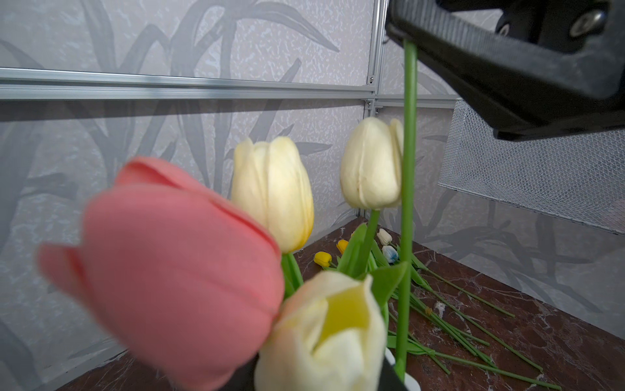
Input: I want to know how far the spot at column 568, row 16 is from the camera.
Output: Roughly 7.9 cm.
Input: I'm trying to tell which is farther from the camera, the spot at column 102, row 92 or the spot at column 324, row 16.
Output: the spot at column 324, row 16
Input: Work out whether the spot at column 478, row 270 or the spot at column 546, row 284 is the more distant one.
Output: The spot at column 478, row 270, by depth.
Input: I'm trying to tell which is farther from the camera, the spot at column 242, row 96 or the spot at column 100, row 107.
Output: The spot at column 242, row 96, I'd say.
